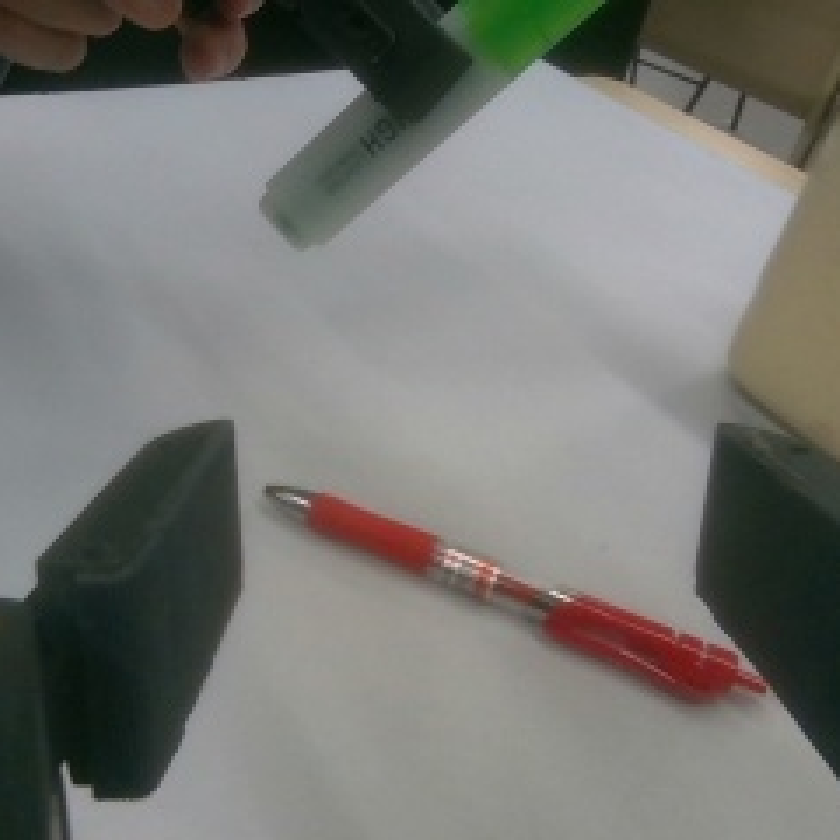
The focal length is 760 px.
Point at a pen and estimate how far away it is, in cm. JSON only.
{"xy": [663, 656], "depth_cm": 19.9}
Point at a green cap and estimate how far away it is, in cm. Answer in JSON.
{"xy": [523, 40], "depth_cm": 19.4}
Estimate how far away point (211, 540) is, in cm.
8.6
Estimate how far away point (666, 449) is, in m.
0.274
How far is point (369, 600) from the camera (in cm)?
21.2
